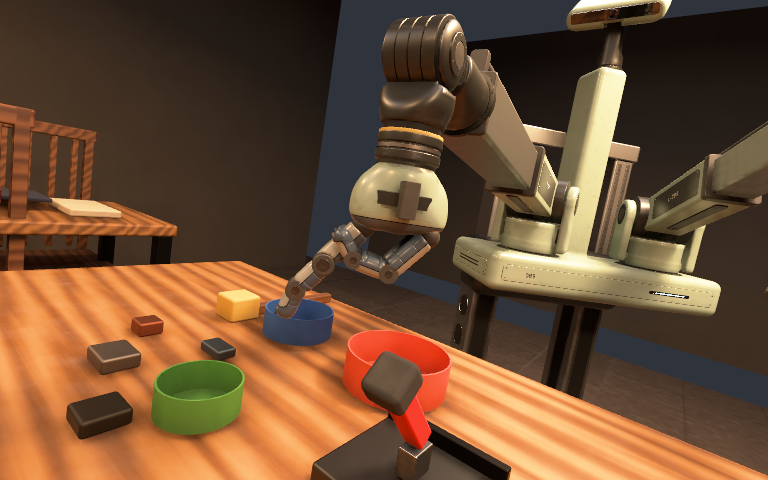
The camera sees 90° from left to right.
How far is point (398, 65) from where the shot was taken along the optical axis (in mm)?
325

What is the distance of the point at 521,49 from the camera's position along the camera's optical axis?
15.360ft

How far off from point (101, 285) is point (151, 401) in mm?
470

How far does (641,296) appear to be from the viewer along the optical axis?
903 mm

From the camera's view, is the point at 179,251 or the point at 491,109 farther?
the point at 179,251

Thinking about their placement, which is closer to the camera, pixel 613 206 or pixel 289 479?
pixel 289 479

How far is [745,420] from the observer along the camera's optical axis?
2416 mm

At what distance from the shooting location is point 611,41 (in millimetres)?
984

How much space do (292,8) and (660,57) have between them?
3756 mm

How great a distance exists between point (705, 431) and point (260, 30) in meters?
4.62

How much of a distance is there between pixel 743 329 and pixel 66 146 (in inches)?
227.18

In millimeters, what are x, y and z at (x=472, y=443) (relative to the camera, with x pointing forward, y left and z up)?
(451, -104, -239)

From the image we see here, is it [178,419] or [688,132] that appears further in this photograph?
[688,132]

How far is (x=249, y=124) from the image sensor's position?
3.84m

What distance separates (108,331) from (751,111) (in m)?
4.87

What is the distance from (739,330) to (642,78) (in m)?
2.58

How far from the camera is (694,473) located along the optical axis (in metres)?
0.46

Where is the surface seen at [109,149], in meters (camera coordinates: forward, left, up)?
(2.966, 2.117, 0.698)

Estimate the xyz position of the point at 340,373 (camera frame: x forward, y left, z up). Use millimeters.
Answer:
(569, 64, -198)

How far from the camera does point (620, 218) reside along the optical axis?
101.5 cm

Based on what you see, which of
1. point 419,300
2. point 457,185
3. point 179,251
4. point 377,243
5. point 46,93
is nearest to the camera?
point 46,93

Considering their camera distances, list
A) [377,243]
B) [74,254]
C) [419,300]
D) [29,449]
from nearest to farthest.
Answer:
[29,449] → [74,254] → [419,300] → [377,243]

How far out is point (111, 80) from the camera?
289.1 centimetres
